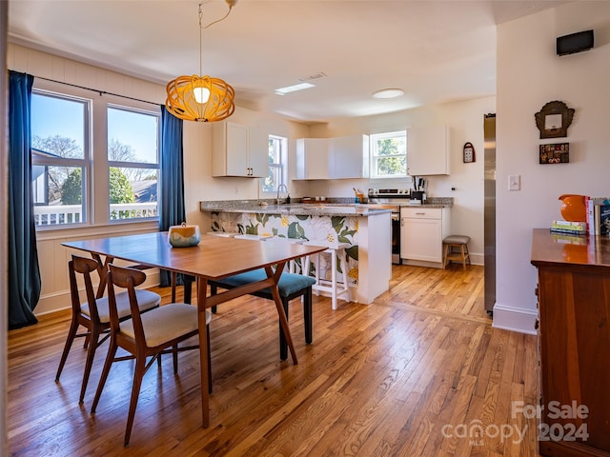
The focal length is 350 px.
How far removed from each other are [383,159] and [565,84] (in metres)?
3.67

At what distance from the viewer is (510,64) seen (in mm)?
2674

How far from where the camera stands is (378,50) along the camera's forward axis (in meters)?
3.26

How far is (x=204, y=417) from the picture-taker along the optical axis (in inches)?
65.4

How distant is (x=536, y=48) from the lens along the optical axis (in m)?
2.58

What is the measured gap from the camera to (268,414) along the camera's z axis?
1756mm

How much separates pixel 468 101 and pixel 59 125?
17.0ft

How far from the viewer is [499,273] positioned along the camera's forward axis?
9.29 feet

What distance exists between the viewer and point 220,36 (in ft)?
9.66

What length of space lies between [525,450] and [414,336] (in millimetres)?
1210

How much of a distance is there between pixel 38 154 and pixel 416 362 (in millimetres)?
3644

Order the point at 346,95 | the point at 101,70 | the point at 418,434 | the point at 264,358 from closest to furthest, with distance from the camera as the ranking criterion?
1. the point at 418,434
2. the point at 264,358
3. the point at 101,70
4. the point at 346,95

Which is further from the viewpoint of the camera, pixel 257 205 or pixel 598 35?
pixel 257 205

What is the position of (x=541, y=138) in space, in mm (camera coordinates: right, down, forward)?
(1767, -672, 2590)

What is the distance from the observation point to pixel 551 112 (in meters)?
2.54

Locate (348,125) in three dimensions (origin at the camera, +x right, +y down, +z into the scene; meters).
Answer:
(0.80, -1.92, 6.44)

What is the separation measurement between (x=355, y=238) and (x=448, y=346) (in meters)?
1.37

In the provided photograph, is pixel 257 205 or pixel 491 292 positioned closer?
pixel 491 292

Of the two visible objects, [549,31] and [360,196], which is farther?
[360,196]

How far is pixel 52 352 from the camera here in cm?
246

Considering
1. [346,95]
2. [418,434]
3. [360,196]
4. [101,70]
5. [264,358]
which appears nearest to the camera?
[418,434]

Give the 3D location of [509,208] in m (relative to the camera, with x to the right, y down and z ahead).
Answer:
(1.62, -0.15, 2.75)

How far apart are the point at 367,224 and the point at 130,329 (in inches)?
91.5
